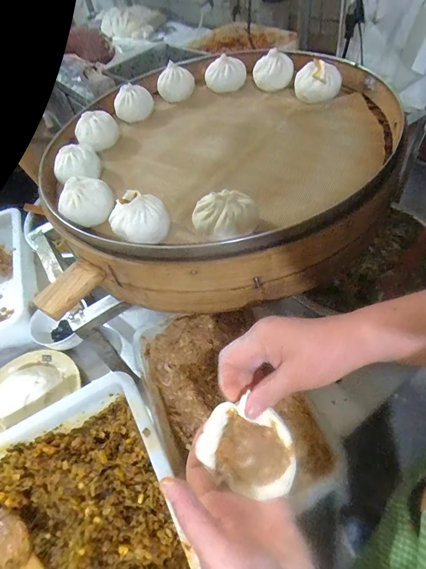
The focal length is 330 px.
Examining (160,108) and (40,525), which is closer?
(40,525)

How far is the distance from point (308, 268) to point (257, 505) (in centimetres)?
23.3

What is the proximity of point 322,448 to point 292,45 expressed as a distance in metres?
1.197

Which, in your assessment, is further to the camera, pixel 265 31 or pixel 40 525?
pixel 265 31

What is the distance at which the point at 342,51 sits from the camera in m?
0.779

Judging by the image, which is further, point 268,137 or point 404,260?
point 404,260

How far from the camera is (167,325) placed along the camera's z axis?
1.757 feet

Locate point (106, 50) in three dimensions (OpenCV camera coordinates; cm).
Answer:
(-37.8, -82.9, 117.7)

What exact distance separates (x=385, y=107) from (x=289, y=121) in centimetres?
13.0

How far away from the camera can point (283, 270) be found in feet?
1.162

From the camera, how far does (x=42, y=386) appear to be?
1.848 ft

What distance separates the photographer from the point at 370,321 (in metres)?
0.274

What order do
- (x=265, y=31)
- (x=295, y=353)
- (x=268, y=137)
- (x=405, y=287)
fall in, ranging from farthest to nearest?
(x=265, y=31) → (x=405, y=287) → (x=268, y=137) → (x=295, y=353)

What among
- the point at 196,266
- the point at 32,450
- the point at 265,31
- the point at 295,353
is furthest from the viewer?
the point at 265,31

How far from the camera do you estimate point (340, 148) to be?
45.7 centimetres

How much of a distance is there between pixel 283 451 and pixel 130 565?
23.2cm

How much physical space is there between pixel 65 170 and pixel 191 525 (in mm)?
441

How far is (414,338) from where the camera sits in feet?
0.895

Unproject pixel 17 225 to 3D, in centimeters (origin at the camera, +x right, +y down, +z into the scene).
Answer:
(-42.7, -12.9, 72.5)

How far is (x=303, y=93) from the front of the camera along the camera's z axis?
1.675 ft

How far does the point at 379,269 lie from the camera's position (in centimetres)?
57.3

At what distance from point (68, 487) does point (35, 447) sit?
0.071 meters

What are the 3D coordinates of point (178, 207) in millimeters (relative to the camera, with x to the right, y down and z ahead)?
(-45, -101, 432)
